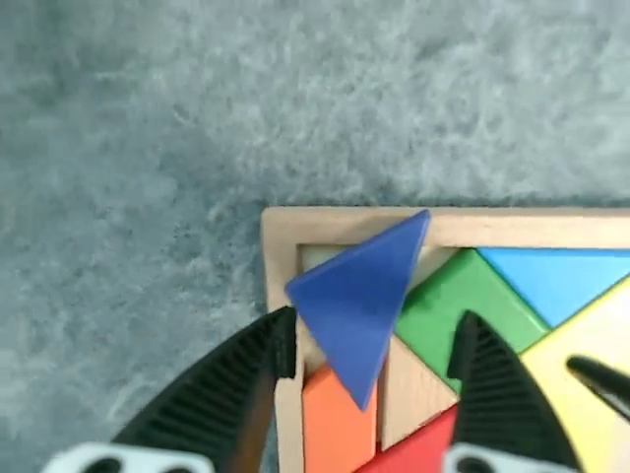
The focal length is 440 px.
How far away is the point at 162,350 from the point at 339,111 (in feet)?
0.346

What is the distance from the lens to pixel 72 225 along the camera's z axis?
0.494 ft

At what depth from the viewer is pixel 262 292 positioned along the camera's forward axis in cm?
15.0

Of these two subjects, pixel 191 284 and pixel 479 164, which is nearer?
pixel 479 164

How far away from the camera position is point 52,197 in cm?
14.8

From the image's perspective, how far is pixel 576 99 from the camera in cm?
12.0

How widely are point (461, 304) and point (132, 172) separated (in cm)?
11.0

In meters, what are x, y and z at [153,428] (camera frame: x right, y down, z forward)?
(-0.029, 0.032, 0.076)

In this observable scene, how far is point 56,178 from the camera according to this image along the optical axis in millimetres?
146

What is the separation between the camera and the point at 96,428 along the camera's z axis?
17.8 centimetres

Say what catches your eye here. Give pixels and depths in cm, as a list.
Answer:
- wooden tray [282,228]: 13.4 cm
- blue triangle [358,295]: 12.5 cm

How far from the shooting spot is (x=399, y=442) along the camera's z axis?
0.507 feet

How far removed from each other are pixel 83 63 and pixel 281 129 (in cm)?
6.2

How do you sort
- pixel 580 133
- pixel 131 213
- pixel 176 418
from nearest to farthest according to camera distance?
pixel 176 418 < pixel 580 133 < pixel 131 213

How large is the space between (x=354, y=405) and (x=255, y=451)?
69mm

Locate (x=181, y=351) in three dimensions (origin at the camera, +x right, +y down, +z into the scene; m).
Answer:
(-0.053, 0.042, 0.162)

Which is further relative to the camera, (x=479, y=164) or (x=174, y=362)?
(x=174, y=362)

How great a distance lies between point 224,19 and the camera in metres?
0.124
